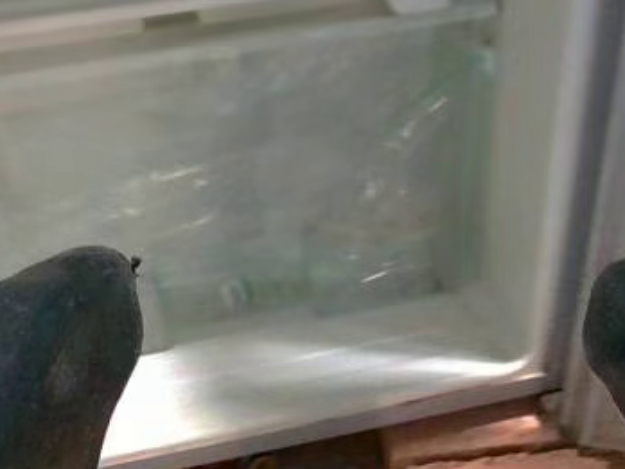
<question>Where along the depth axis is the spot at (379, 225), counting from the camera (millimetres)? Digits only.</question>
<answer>534</answer>
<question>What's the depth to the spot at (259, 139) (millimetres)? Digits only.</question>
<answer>473</answer>
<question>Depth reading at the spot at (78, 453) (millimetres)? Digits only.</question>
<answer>81</answer>
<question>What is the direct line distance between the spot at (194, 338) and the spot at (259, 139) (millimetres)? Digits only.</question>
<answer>176</answer>
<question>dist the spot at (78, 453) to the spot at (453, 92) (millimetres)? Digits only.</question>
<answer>428</answer>
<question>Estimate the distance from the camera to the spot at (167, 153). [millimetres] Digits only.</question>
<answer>468</answer>
